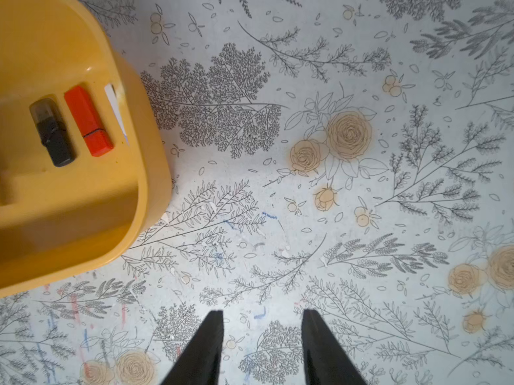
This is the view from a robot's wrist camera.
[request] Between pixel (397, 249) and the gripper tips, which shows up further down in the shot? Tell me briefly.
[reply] In the shot, the gripper tips appear further down.
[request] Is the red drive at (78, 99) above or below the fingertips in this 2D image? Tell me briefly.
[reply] In the 2D image, the red drive at (78, 99) is above the fingertips.
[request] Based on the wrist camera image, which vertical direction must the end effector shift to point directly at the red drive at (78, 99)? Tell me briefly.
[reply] That's a move up.
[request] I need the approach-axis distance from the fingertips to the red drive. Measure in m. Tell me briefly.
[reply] It's 0.139 meters.
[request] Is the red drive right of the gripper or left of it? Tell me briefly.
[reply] Going by the photo, left.
